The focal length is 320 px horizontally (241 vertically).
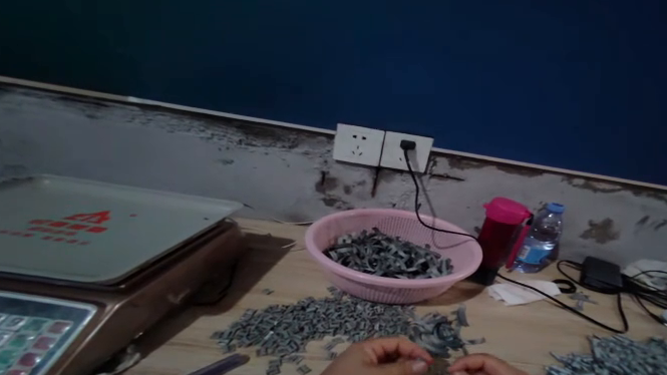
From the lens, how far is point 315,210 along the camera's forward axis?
28.40 inches

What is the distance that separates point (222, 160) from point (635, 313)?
0.882 meters

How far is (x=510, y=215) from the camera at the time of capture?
49.2 cm

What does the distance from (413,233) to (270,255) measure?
0.899ft

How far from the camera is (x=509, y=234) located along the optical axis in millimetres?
533

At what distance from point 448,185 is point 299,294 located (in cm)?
38.0

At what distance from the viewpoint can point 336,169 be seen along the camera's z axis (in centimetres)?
66.3

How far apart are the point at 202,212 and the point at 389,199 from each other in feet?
1.071

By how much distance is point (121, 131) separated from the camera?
2.484 ft

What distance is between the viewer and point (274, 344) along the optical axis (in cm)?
38.7

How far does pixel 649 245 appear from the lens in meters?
0.537

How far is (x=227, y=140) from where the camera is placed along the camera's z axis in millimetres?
703

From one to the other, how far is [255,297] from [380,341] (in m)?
0.261

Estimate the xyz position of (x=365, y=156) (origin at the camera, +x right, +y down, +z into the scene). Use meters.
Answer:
(0.064, -0.077, 0.631)

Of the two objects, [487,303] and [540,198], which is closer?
[487,303]

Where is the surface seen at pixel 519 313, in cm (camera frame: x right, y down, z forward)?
(29.3, 27.0, 42.1)

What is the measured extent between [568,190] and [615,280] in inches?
10.35

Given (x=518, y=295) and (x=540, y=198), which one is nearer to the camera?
(x=518, y=295)

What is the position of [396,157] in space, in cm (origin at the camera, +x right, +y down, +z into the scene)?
(12.1, -7.4, 60.7)

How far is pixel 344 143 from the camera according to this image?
632 millimetres
